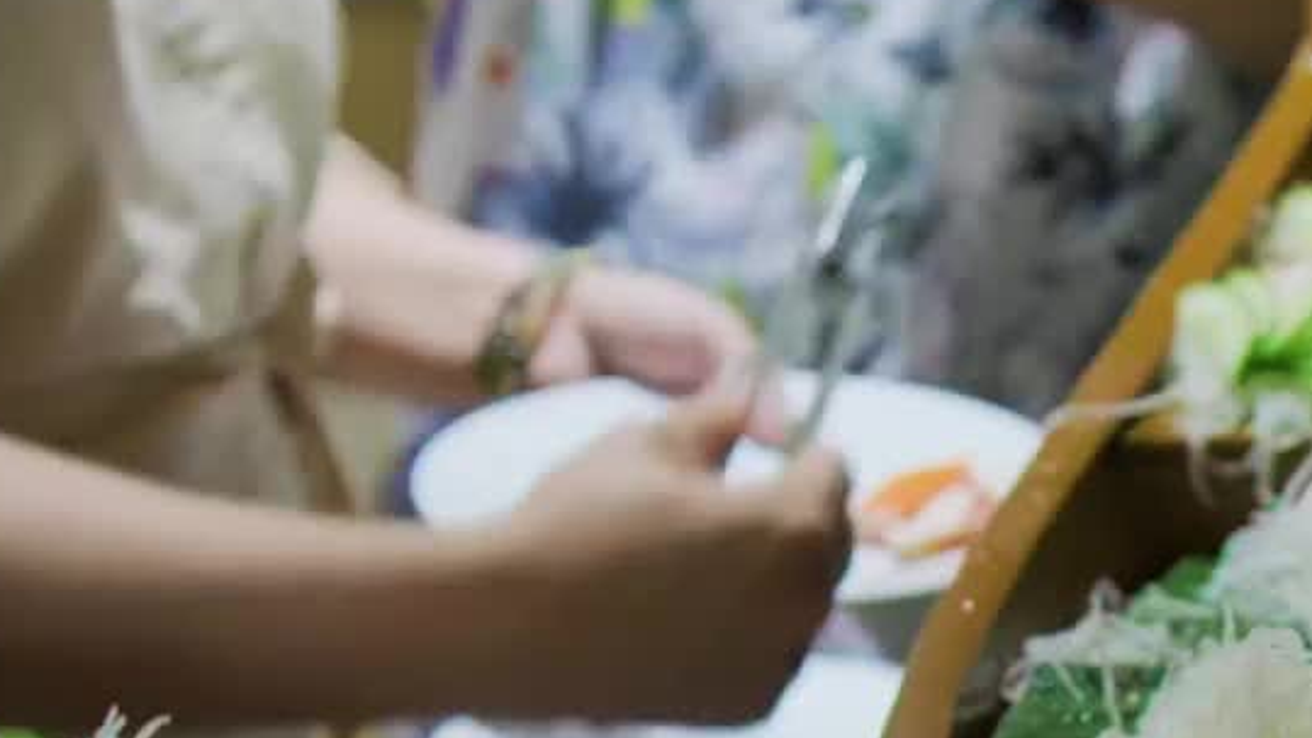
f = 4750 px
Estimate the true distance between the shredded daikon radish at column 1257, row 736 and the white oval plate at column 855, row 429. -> About 0.68m.
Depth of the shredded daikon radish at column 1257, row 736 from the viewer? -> About 1.32m.
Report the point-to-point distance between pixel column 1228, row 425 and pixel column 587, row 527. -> About 0.23m.
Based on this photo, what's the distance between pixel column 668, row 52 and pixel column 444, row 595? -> About 0.66m.
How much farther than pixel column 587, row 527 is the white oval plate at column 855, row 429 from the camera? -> About 0.29m.
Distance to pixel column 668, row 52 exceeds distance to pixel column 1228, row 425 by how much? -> About 0.60m.
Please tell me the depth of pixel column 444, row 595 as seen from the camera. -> About 1.67m.
